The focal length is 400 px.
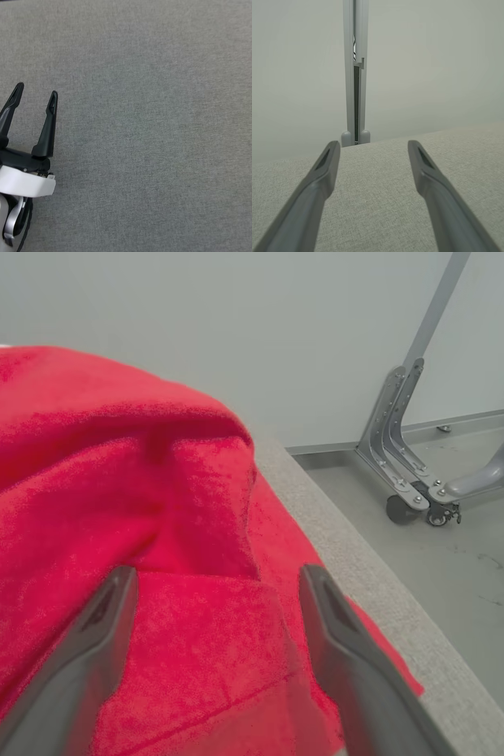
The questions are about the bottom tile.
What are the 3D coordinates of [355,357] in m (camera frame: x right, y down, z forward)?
(0.179, -0.264, 0.772)

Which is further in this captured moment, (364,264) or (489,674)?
(364,264)

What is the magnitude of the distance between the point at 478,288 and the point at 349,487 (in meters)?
0.412

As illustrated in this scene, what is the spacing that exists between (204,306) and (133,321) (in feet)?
0.351

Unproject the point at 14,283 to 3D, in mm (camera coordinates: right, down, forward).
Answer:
(-295, -274, 488)

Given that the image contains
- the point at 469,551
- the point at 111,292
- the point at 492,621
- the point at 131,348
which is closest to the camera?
the point at 111,292

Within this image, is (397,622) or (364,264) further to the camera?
(364,264)

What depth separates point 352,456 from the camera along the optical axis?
3.048 ft

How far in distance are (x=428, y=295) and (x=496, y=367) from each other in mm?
305

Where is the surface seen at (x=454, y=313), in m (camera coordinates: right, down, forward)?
(0.362, -0.346, 0.796)

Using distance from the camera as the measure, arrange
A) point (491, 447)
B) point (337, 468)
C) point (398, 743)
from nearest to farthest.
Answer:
point (398, 743), point (337, 468), point (491, 447)

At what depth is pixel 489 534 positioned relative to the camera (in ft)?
2.728

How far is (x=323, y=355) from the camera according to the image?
0.742 meters

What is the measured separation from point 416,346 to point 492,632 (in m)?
0.521

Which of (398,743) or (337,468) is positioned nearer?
(398,743)

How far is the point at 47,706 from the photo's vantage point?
2.39 inches

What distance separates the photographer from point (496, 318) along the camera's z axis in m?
0.844

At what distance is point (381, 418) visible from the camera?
34.13 inches

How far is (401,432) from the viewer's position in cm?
96.7

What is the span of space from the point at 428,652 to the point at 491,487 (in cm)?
78.8

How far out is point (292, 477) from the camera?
0.274 meters

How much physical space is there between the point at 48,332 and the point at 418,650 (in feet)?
1.907

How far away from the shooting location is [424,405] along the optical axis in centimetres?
94.1
